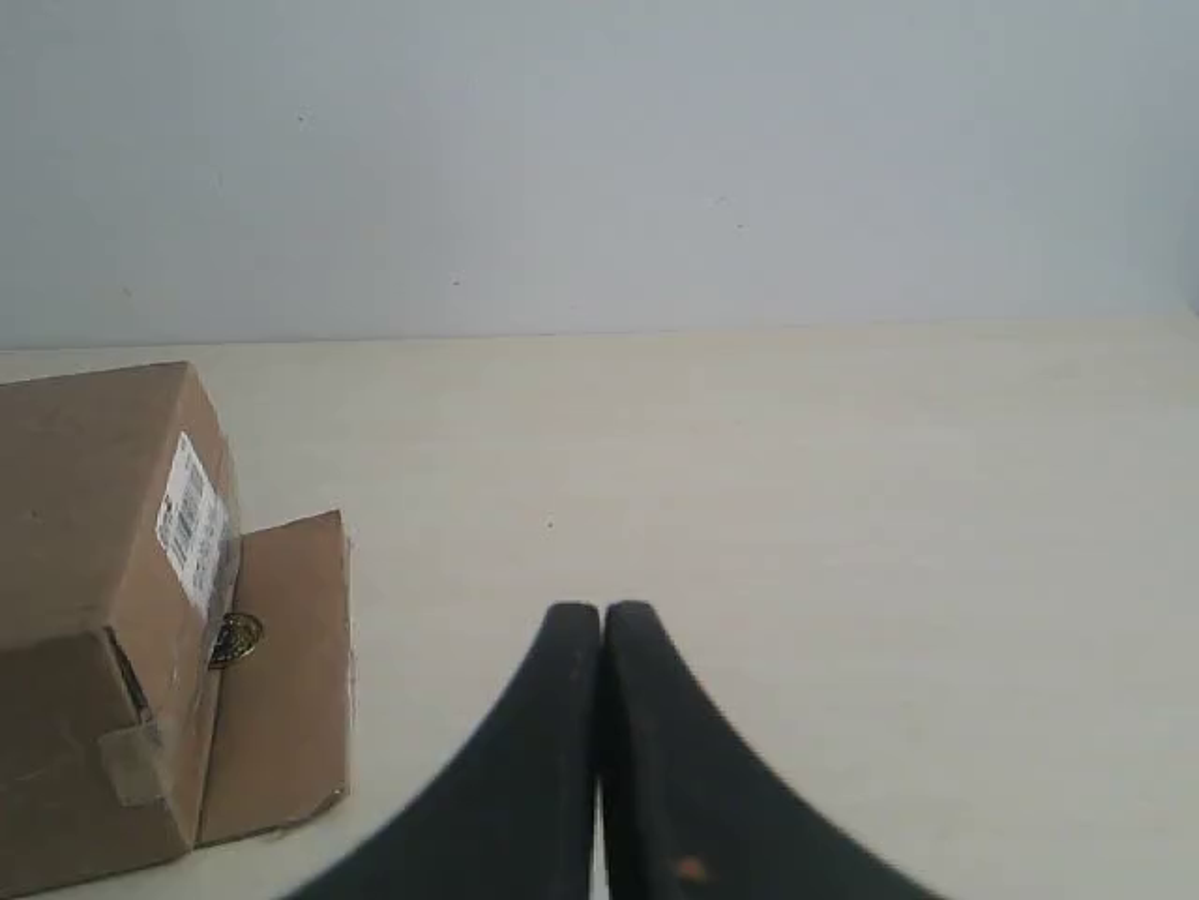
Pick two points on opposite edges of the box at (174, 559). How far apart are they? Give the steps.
Real span ≈ 20.8 cm
Edge pixels: (174, 364), (174, 857)
Apparent span = 857 − 364 = 493 px
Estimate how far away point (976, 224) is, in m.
0.658
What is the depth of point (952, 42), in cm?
59.2
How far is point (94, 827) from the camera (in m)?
0.312
